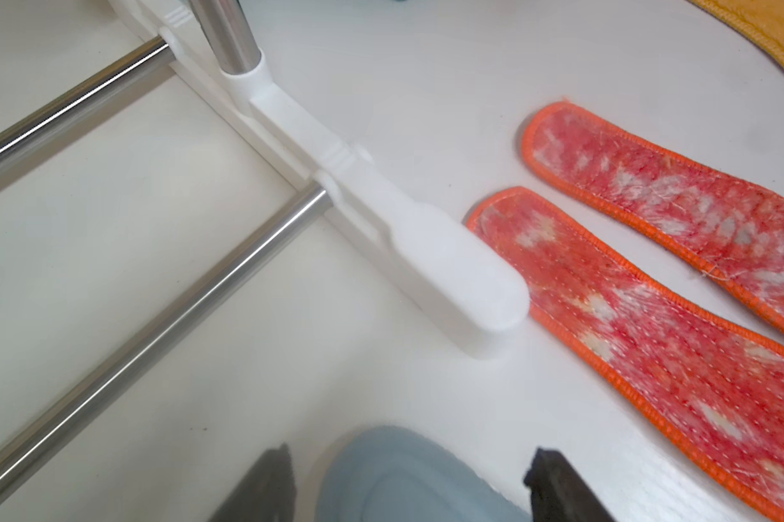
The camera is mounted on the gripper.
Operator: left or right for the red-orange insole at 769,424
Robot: right
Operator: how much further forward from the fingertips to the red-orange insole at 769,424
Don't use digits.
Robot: eight centimetres
